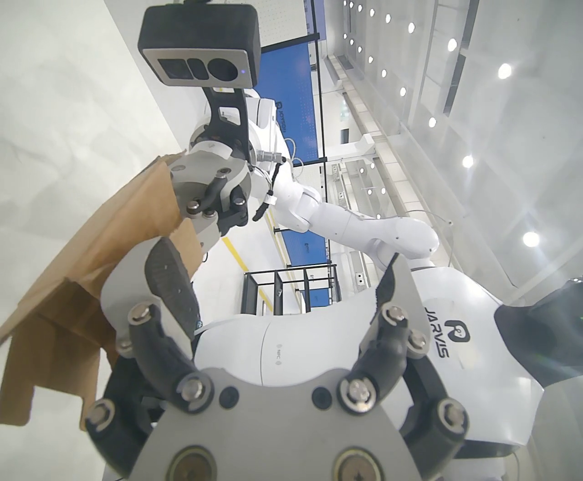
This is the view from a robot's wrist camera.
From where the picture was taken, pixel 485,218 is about 3728 mm away.
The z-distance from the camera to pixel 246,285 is 2581 mm.
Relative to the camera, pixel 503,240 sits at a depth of 3476 mm.
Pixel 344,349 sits 372 mm from the camera.
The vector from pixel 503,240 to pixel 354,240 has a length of 4694 mm.
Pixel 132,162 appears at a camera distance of 413 mm.
